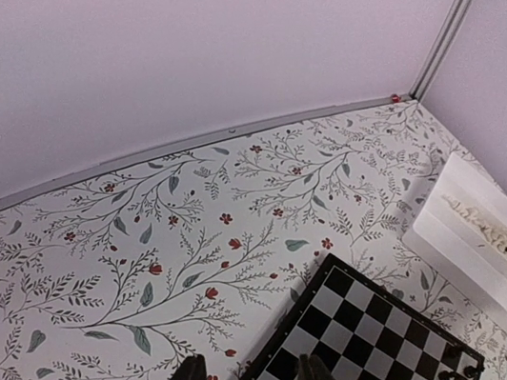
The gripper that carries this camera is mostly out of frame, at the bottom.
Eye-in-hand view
Does reaching the black pawn located at column 446, row 375 mean moving the hand left or right?
1: left 2: right
2
fingers to the board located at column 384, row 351 how far
1: 31.4 centimetres 2: 16.3 centimetres 3: 60.5 centimetres 4: 116.6 centimetres
1
What's the along-axis gap between the gripper tips and the black pawn located at column 446, row 375?
1: 23.5 centimetres 2: 13.5 centimetres
2
